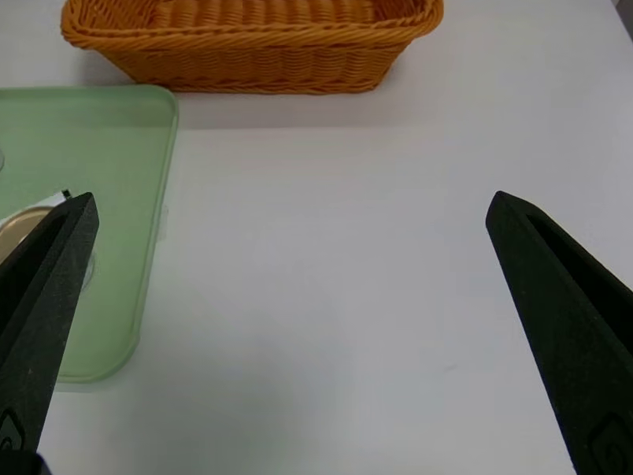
camera depth of the surface at [348, 375]:
0.326m
the surface at [374, 239] depth estimate:
0.380m
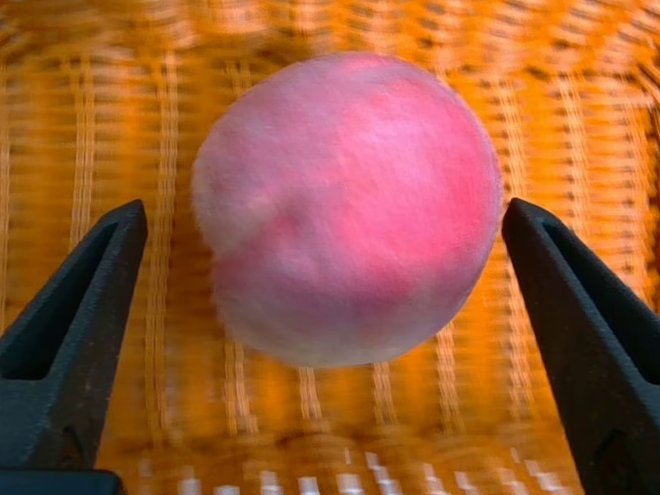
camera depth of the surface at [511, 396]:
0.183m
the surface at [97, 191] depth estimate:
0.155m
